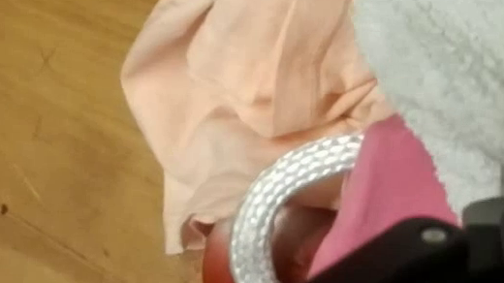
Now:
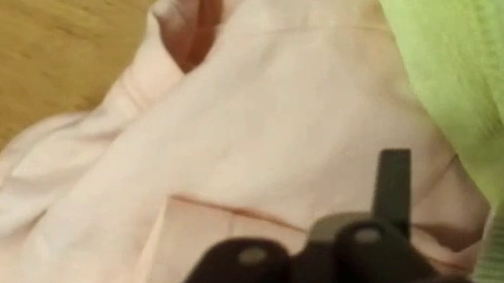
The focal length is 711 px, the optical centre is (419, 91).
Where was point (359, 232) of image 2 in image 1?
on the gripper
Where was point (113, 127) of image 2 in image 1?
out of view
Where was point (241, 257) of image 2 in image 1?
on the gripper
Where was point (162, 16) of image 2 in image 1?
out of view
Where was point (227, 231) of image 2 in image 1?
[343, 8]
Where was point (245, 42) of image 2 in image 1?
out of view
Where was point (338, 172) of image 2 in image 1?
out of view
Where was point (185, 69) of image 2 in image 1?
out of view
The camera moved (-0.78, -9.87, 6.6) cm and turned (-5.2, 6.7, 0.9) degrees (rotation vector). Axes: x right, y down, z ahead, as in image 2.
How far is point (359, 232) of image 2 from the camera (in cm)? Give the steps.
Match in image 1: it moves with the camera, so can't triangulate
Depth by eye ≈ 12.1 cm
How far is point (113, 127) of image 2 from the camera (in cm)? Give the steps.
Match in image 1: out of view, so can't triangulate
Depth by eye ≈ 20.6 cm
